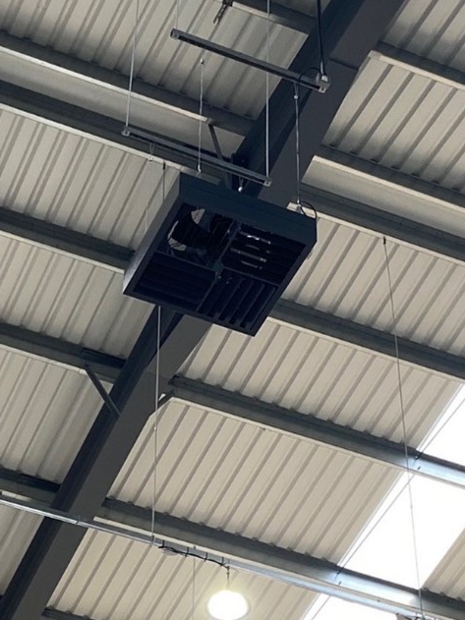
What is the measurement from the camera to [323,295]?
14326 mm

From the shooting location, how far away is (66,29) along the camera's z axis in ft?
40.4

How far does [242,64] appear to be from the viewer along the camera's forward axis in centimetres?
1266

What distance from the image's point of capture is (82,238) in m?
13.6

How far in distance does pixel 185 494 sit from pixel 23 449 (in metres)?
2.09

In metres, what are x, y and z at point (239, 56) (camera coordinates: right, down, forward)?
(0.06, -2.06, 10.16)

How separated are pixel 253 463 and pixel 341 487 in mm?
1165

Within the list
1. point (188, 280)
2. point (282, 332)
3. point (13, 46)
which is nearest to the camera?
point (188, 280)

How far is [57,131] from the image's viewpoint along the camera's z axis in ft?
42.0

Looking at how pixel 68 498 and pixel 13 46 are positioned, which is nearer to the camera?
pixel 13 46

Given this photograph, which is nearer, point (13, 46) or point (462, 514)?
point (13, 46)

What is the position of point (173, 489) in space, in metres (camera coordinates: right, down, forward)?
(-0.72, 2.20, 15.44)

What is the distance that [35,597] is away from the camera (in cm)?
1505

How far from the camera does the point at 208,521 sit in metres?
15.8

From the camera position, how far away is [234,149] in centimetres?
1300

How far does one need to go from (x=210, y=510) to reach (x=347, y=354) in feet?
9.06

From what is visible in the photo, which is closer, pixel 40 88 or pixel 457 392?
pixel 40 88

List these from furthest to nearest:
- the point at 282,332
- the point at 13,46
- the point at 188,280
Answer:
the point at 282,332 > the point at 13,46 > the point at 188,280

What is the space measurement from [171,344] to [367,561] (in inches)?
188

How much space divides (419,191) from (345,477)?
155 inches

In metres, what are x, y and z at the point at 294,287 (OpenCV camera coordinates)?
(0.70, -0.26, 14.19)

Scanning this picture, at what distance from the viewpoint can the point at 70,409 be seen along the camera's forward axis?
1468cm

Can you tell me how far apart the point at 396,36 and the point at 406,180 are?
1.62 metres
